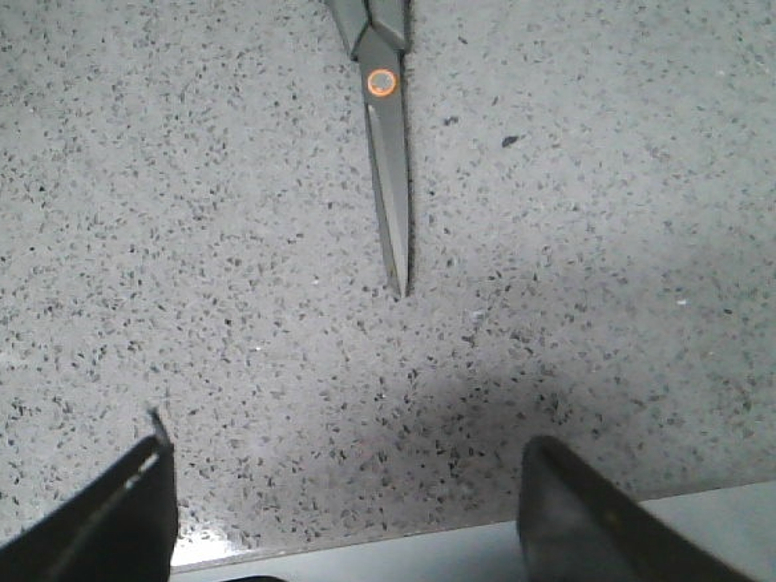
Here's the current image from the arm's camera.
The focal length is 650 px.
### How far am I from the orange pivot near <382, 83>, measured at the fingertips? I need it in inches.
About 6.8 inches.

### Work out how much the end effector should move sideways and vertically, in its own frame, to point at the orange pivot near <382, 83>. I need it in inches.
0.5 inches to the right, 2.5 inches up.

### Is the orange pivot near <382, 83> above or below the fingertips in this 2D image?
Above.

